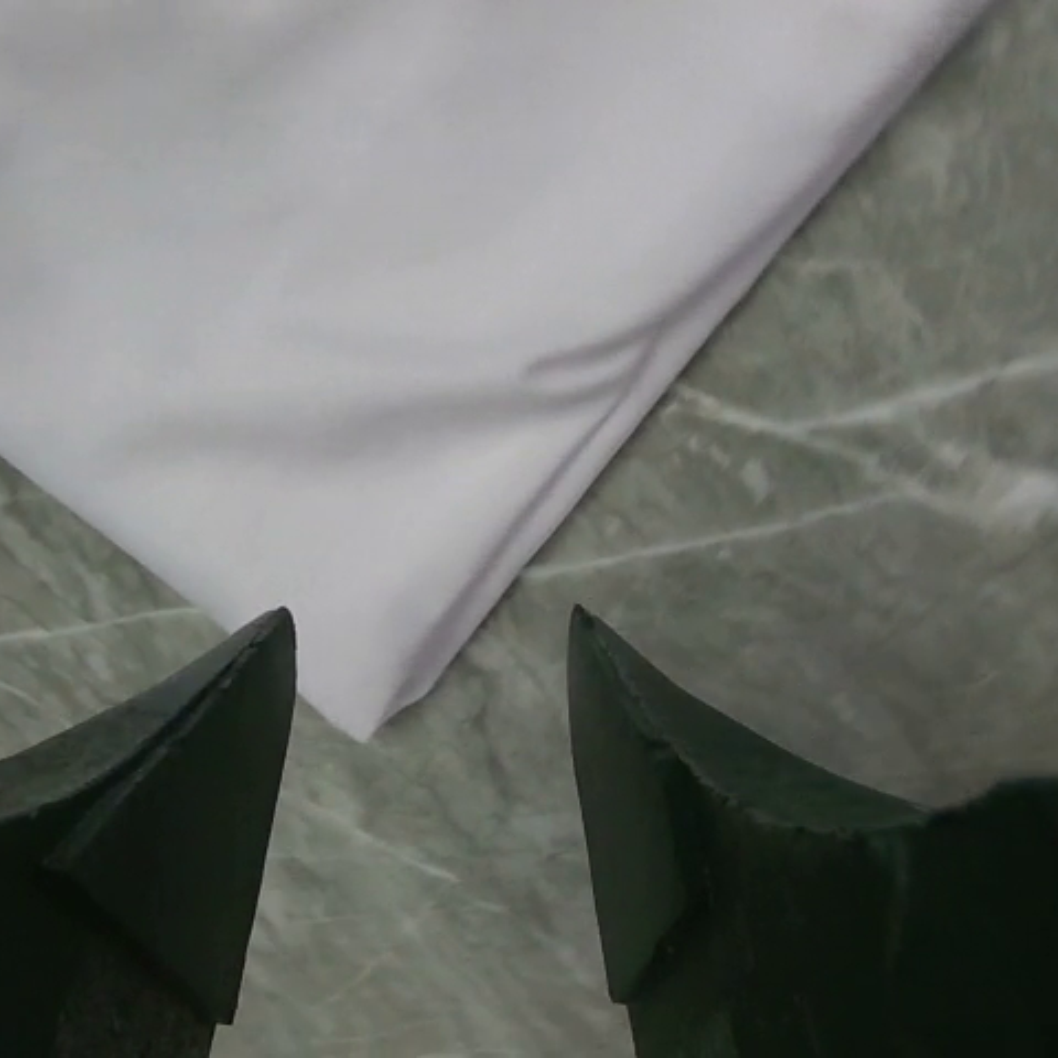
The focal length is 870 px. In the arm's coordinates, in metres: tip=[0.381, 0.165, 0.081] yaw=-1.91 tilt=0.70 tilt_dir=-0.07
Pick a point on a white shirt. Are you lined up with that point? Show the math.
White shirt: at (289, 267)
Where the gripper would land if it went straight down: (486, 561)
Error right in the picture: about -0.046 m
Error up in the picture: about 0.065 m
Picture right, in the arm's axes = (cos(yaw), sin(yaw)) = (cos(-1.91), sin(-1.91)) = (-0.333, -0.943)
Picture up, in the arm's axes = (-sin(yaw), cos(yaw)) = (0.943, -0.333)
Move = error right * picture right + error up * picture up = -0.046 * (-0.333, -0.943) + 0.065 * (0.943, -0.333) = (0.077, 0.022) m
Goal = tip + move = (0.381, 0.165) + (0.077, 0.022) = (0.458, 0.187) m
Distance to move = sqrt(0.077^2 + 0.022^2) = 0.080 m
Lined up (within 0.02 m)? 0.080 >= 0.02, so no
